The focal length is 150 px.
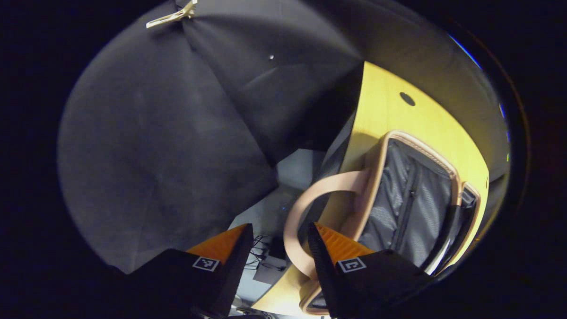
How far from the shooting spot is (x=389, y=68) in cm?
30.0

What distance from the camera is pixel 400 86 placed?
298 millimetres

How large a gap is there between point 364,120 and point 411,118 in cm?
16.1

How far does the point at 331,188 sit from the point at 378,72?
1.370 ft

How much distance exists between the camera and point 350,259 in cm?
6.5

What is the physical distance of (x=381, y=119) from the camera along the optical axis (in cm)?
26.4

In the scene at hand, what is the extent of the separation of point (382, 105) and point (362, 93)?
0.06 m

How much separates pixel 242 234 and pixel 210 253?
3.7cm

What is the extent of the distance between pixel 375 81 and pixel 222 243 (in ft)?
1.54

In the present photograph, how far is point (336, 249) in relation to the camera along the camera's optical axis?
83 mm

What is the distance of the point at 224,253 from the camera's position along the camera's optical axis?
0.252ft

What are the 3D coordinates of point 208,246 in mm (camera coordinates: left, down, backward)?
(54, 70, -83)

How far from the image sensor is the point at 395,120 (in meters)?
0.26

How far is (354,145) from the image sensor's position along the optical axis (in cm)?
24.4

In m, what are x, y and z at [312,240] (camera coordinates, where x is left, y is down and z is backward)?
(-0.025, 0.080, -0.115)

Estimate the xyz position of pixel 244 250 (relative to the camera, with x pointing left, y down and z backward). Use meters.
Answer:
(0.030, 0.079, -0.095)

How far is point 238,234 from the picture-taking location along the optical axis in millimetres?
107
